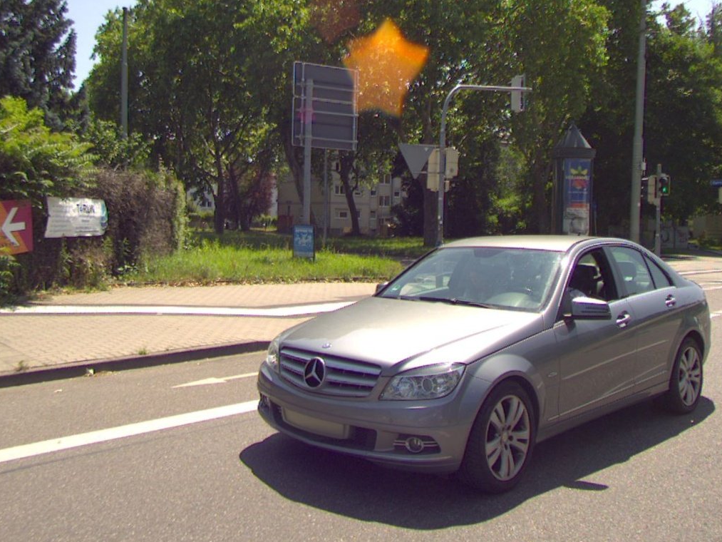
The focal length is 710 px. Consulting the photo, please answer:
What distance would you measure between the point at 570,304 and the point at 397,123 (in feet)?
100

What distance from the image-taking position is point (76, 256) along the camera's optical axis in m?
12.6

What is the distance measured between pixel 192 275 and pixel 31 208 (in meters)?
4.38

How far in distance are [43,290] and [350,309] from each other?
333 inches

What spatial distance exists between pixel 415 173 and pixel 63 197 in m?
7.51

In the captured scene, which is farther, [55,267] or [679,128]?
[679,128]

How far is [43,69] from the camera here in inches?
1188

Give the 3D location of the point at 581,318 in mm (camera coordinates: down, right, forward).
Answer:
(295, 1434, 4936)

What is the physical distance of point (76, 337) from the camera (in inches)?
327

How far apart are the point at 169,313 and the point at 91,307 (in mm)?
1305

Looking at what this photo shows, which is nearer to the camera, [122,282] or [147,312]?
[147,312]

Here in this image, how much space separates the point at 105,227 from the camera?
13721mm

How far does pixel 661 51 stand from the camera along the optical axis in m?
49.9

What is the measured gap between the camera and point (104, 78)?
49047mm

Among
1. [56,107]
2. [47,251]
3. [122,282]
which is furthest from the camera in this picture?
[56,107]

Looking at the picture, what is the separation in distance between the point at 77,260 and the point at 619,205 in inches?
1726

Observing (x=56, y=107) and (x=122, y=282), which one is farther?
(x=56, y=107)

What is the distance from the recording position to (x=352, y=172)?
74.0m

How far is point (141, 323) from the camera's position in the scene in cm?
962

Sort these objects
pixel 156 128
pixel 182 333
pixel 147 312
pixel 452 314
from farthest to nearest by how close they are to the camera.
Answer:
pixel 156 128 → pixel 147 312 → pixel 182 333 → pixel 452 314

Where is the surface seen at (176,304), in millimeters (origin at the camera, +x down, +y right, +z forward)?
(550, -3123, 11691)

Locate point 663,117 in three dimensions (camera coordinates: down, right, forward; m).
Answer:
(-9.82, 19.68, 48.99)

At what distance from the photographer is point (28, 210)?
11.1 m
